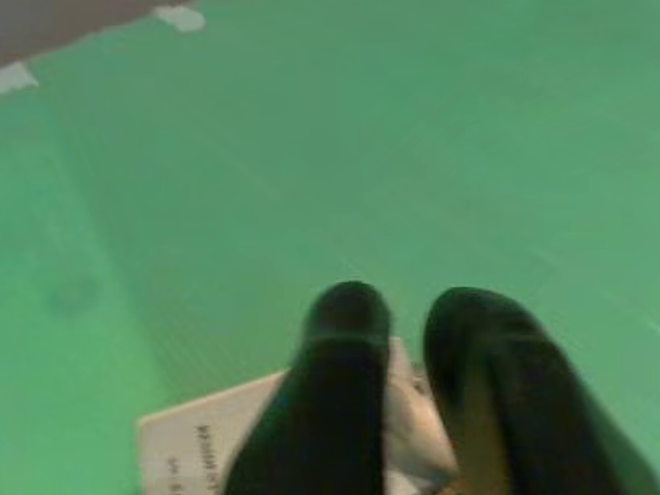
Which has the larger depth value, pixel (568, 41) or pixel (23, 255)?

pixel (568, 41)

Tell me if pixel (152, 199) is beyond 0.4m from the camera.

nope

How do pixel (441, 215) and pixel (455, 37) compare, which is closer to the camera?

pixel (441, 215)

